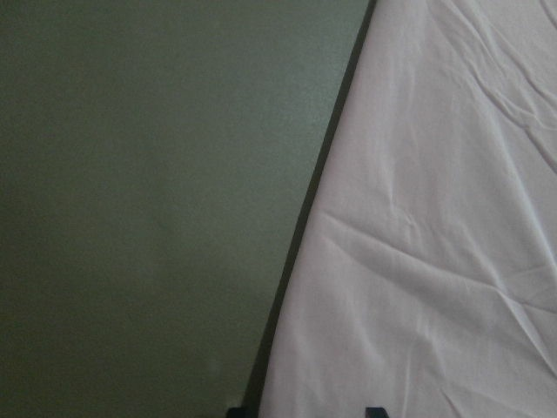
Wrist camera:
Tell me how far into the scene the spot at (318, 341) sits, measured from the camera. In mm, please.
178 millimetres
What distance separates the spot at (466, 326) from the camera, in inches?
8.5 inches
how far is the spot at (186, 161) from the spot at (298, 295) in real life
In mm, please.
75 millimetres
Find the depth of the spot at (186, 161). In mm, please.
165 millimetres
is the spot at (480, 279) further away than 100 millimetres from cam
yes
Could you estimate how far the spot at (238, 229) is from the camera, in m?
0.170 metres
